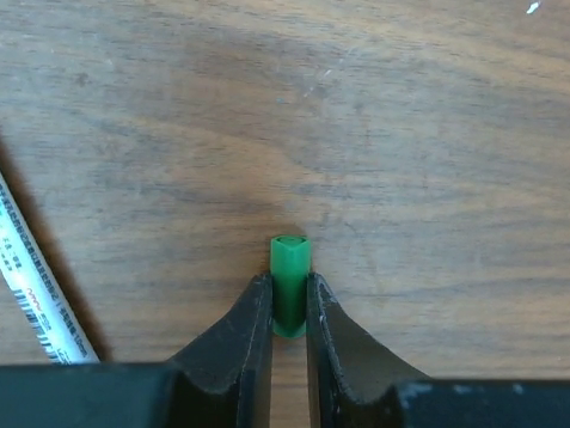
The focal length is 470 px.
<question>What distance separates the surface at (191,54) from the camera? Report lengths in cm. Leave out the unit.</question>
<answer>13.4</answer>
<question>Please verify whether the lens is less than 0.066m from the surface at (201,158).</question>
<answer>no</answer>
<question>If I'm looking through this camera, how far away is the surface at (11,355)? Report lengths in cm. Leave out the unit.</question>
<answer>14.8</answer>
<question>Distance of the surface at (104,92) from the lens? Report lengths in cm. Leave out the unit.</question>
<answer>13.4</answer>
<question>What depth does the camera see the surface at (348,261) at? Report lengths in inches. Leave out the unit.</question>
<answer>6.0</answer>
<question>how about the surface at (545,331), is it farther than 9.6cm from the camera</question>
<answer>yes</answer>
